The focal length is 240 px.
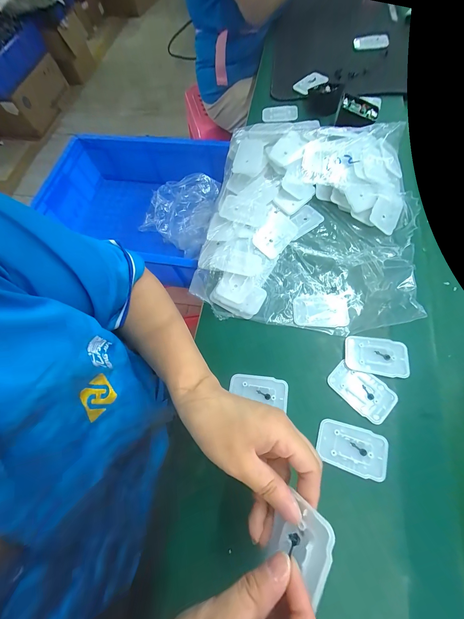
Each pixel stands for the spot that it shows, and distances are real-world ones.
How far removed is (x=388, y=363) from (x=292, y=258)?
0.181 metres

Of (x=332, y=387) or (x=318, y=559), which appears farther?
(x=332, y=387)

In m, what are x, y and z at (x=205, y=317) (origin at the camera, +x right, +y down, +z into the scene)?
(-0.036, 0.012, 0.341)

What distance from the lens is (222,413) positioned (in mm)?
192

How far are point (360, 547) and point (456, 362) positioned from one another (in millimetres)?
231

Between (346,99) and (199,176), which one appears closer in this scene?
(346,99)

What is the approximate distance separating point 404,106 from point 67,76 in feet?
7.987

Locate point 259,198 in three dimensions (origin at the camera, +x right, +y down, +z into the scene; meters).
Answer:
(0.041, -0.169, 0.372)

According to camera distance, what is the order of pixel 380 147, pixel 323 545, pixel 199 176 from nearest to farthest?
pixel 323 545 < pixel 380 147 < pixel 199 176

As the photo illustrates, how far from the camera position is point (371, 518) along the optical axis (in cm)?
25.7

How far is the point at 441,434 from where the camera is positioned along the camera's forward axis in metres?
0.268

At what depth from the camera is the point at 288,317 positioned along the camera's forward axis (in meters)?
0.325

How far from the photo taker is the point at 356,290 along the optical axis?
0.325 meters

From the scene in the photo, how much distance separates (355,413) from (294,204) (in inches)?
12.08

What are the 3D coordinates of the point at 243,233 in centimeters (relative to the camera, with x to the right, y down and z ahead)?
(1.7, -11.2, 35.9)

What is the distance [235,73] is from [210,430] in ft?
2.918

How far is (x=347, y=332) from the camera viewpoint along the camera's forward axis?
31.1cm

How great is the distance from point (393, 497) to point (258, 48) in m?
0.936

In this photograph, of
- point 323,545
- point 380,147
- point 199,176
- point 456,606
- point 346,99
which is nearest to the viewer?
point 323,545

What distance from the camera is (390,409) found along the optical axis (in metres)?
0.271

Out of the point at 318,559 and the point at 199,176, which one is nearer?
the point at 318,559

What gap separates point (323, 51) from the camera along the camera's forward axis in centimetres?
64.4

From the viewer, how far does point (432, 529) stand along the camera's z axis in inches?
9.50
